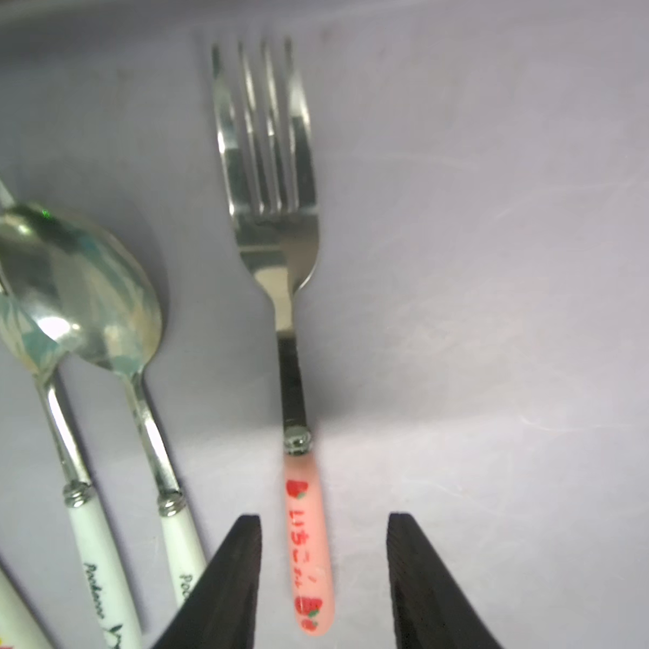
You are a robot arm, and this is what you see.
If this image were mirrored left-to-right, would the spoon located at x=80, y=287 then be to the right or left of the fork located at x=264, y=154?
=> Right.
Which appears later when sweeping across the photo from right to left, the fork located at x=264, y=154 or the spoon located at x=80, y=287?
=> The spoon.
